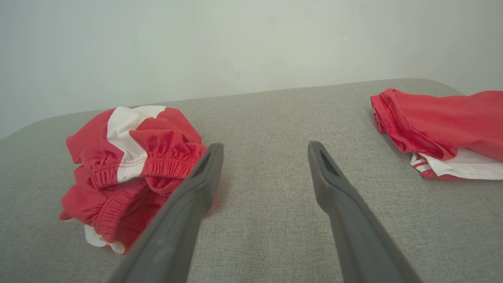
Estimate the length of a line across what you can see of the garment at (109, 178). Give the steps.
Actual size ≈ 14.3 cm
Edges: (78, 219), (166, 107)
Size in pixels = √((166 − 78)² + (219 − 107)²) = 142 px
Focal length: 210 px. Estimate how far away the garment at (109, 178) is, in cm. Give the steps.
Distance = focal length × actual size / size in pixels = 210 × 14.3 / 142 = 21.1 cm
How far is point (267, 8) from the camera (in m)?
0.533
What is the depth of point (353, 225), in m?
0.071
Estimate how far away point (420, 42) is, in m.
0.562
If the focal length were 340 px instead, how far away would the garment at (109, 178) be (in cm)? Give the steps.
Distance = focal length × actual size / size in pixels = 340 × 14.3 / 142 = 34.2 cm
